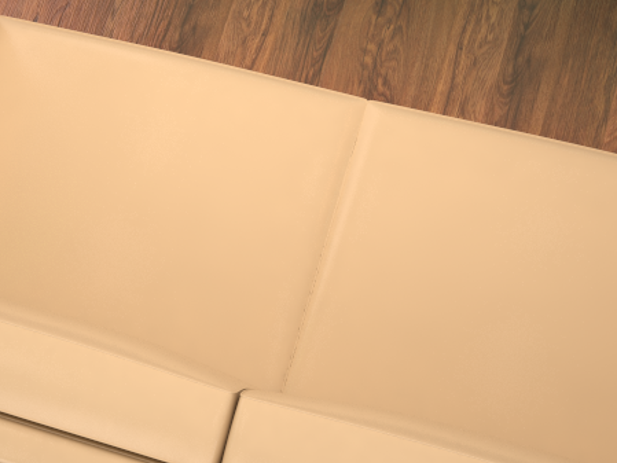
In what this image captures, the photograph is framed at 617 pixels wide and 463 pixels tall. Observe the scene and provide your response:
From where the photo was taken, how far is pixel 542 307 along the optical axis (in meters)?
2.11

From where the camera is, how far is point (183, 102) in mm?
2268

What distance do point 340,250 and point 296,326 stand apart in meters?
0.16

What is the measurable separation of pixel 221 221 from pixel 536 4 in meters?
1.00

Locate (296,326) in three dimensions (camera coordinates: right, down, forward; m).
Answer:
(-0.02, 0.17, 2.16)

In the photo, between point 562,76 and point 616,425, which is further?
point 562,76

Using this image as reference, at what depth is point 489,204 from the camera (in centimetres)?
217

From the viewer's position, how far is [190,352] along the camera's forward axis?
7.03 ft

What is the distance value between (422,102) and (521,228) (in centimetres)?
63

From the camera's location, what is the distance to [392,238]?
2171 mm

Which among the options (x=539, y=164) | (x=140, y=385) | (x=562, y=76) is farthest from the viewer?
(x=562, y=76)

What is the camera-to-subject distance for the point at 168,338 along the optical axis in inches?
84.7

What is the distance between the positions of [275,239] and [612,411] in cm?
64

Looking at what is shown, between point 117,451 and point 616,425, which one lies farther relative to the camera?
point 616,425

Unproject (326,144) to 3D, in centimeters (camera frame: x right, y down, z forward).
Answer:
(3, -16, 224)

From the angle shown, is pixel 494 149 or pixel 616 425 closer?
pixel 616 425

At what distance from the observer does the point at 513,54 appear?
8.95 feet

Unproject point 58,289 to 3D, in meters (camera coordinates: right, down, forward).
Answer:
(-0.46, 0.11, 2.19)

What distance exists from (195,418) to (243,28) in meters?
1.33

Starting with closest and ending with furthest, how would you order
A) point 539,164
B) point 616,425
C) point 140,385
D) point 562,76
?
point 140,385 → point 616,425 → point 539,164 → point 562,76

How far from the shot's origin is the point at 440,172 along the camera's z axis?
2.20 meters

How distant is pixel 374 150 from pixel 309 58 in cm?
59

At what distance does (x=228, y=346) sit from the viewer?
7.03 feet
